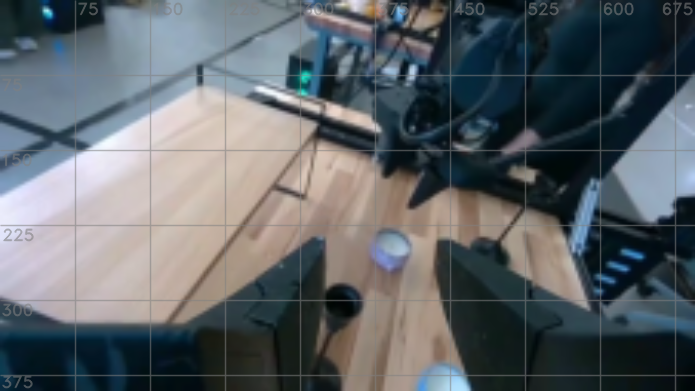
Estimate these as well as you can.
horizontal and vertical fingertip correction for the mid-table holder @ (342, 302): left 1.6 cm / down 12.4 cm
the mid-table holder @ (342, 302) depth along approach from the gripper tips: 14.6 cm
